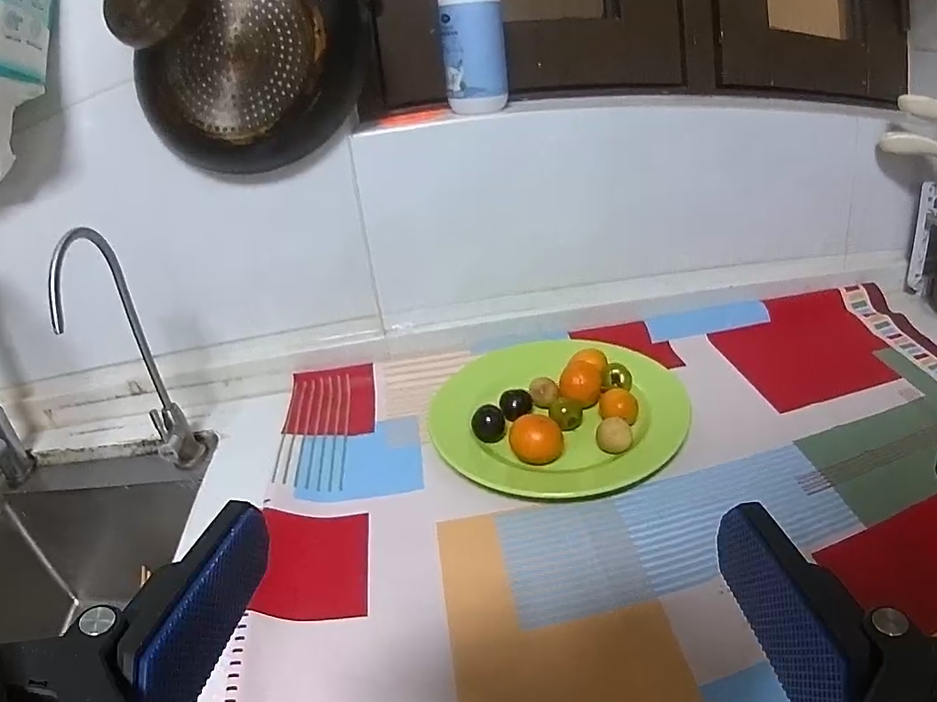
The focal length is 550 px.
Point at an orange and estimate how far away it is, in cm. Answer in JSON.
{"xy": [536, 439], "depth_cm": 39.8}
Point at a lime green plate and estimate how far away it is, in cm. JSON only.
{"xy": [586, 471], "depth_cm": 39.2}
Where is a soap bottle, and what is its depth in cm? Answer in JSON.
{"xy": [472, 22], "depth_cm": 42.9}
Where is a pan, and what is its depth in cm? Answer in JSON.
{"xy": [250, 90], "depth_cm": 38.7}
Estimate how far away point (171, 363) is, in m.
0.53
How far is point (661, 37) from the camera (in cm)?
51.3
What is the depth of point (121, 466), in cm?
47.5
